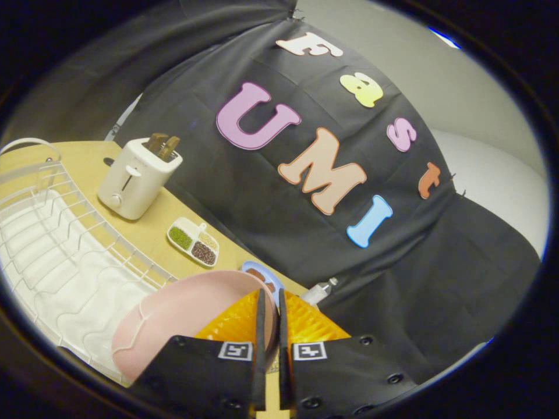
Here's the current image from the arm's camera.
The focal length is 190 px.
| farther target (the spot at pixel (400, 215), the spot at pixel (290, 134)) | the spot at pixel (400, 215) |
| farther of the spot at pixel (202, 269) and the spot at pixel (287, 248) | the spot at pixel (287, 248) |
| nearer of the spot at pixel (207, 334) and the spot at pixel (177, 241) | the spot at pixel (207, 334) |
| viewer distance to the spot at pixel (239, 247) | 720 mm |
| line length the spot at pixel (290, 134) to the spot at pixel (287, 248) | 600 mm |
